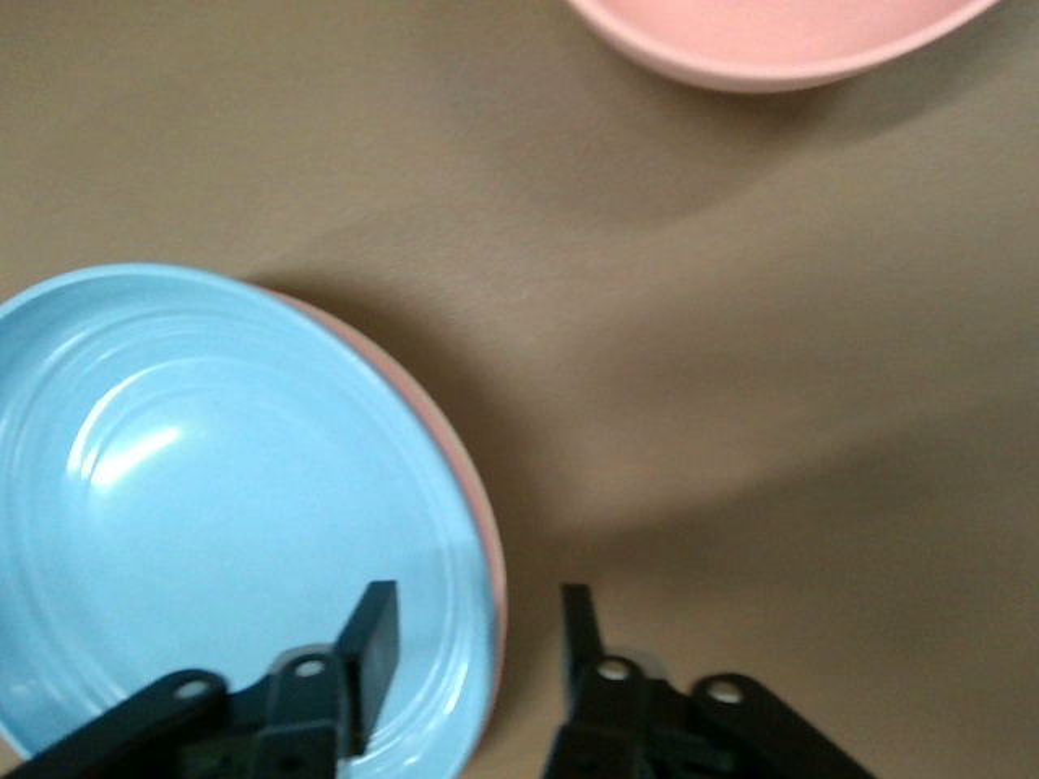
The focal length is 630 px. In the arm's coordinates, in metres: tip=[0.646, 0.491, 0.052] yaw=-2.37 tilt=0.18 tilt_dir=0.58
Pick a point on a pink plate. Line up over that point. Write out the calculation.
Pink plate: at (486, 536)
Where the gripper would land: (493, 600)
Error right in the picture ≈ -0.003 m
Error up in the picture ≈ 0.017 m
Picture right, in the arm's axes = (cos(yaw), sin(yaw)) = (cos(-2.37), sin(-2.37)) = (-0.717, -0.697)
Picture up, in the arm's axes = (-sin(yaw), cos(yaw)) = (0.697, -0.717)
Move = error right * picture right + error up * picture up = -0.003 * (-0.717, -0.697) + 0.017 * (0.697, -0.717) = (0.014, -0.010) m
New position = tip + move = (0.646, 0.491) + (0.014, -0.010) = (0.660, 0.481) m
Distance to move = sqrt(0.014^2 + (-0.010)^2) = 0.017 m
Lined up before moving (within 0.02 m)? 0.017 < 0.02, so yes
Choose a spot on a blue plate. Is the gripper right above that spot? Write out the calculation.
Blue plate: at (211, 486)
Where the gripper would land: (493, 600)
Error right in the picture ≈ -0.104 m
Error up in the picture ≈ 0.025 m
Picture right, in the arm's axes = (cos(yaw), sin(yaw)) = (cos(-2.37), sin(-2.37)) = (-0.717, -0.697)
Picture up, in the arm's axes = (-sin(yaw), cos(yaw)) = (0.697, -0.717)
Move = error right * picture right + error up * picture up = -0.104 * (-0.717, -0.697) + 0.025 * (0.697, -0.717) = (0.092, 0.055) m
New position = tip + move = (0.646, 0.491) + (0.092, 0.055) = (0.738, 0.546) m
Distance to move = sqrt(0.092^2 + 0.055^2) = 0.107 m
Lined up (within 0.02 m)? 0.107 >= 0.02, so no
